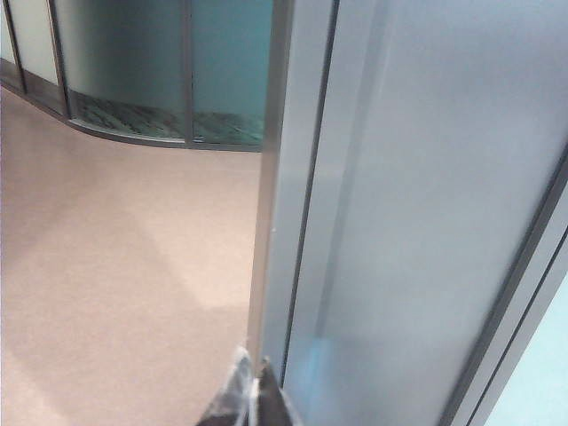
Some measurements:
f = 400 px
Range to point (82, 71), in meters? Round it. 2.77 m
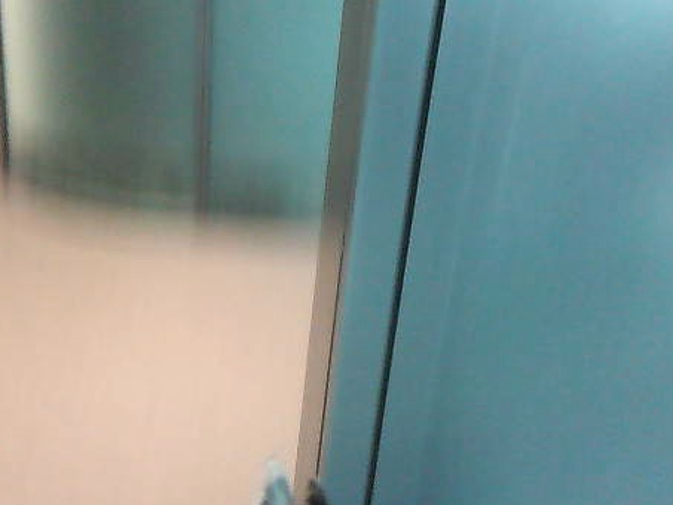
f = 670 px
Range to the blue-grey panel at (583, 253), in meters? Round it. 0.34 m
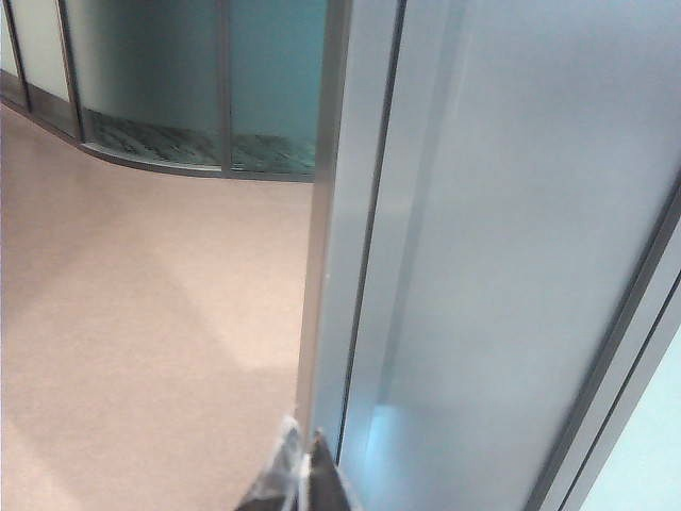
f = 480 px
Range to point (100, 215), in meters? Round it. 2.25 m
